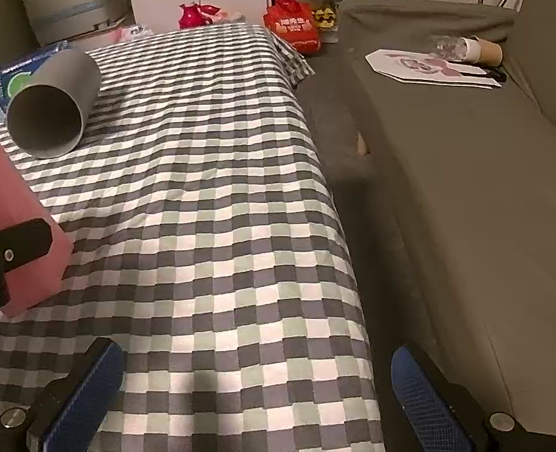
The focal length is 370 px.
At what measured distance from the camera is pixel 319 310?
6.24 inches

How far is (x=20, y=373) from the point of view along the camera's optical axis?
138mm

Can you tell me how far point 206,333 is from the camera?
156mm

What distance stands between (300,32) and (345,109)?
55.1 centimetres

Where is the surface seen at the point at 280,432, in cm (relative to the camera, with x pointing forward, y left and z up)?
(12.3, -0.2, -7.8)

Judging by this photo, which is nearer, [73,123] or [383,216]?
[73,123]

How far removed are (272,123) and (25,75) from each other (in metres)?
0.281

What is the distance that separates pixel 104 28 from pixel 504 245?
191.3cm

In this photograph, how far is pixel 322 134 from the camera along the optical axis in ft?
4.009

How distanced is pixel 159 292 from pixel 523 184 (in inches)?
23.92

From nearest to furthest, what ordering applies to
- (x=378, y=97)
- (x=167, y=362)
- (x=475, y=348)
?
(x=167, y=362) < (x=475, y=348) < (x=378, y=97)

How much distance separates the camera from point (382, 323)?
729 mm

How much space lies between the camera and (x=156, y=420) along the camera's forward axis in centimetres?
12.8

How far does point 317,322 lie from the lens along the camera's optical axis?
0.154m

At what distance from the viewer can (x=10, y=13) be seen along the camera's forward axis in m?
1.254

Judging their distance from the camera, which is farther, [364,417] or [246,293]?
[246,293]

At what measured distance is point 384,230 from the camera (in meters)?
0.914

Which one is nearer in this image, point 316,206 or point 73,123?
point 316,206

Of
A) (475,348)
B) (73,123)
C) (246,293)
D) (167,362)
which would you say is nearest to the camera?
(167,362)

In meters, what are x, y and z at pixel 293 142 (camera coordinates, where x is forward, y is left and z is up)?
(0.251, -0.011, 0.059)

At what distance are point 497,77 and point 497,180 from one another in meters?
0.487

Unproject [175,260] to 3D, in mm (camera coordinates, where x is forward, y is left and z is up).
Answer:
(184, 53, -18)

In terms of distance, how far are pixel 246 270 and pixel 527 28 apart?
105.8cm
